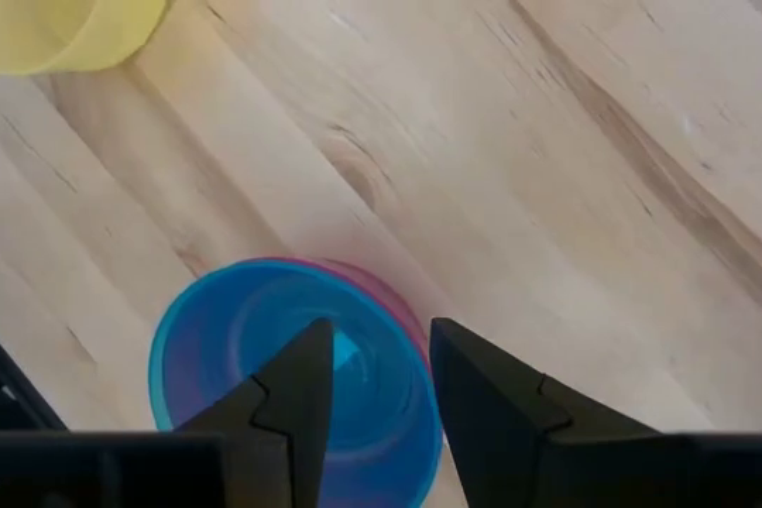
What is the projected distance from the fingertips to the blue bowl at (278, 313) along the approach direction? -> 9.2 cm
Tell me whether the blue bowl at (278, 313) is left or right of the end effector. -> Left
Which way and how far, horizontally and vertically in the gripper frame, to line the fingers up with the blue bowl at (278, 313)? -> Left: 4.1 cm; down: 4.3 cm
